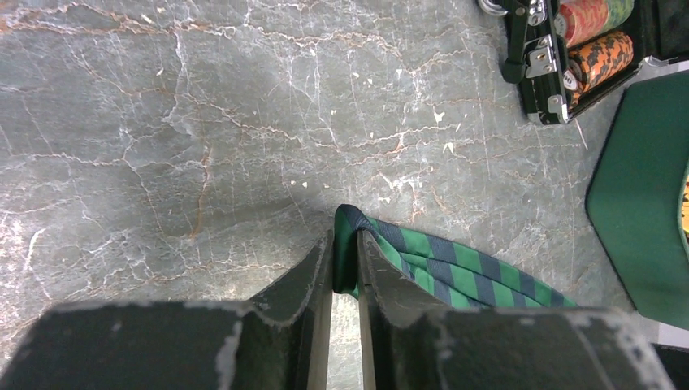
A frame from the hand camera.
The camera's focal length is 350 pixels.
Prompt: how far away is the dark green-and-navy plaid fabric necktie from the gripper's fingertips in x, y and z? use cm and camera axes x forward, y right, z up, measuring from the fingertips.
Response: [11.3, 8.8, -4.2]

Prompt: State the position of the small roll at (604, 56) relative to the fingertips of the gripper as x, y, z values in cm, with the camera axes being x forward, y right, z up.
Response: [16.7, 23.3, 14.6]

